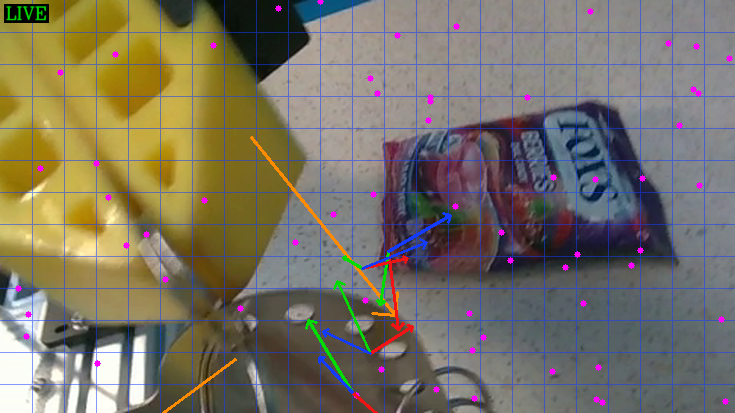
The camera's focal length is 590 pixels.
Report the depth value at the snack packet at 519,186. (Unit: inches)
13.9 inches.
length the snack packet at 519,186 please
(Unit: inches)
6.3 inches.
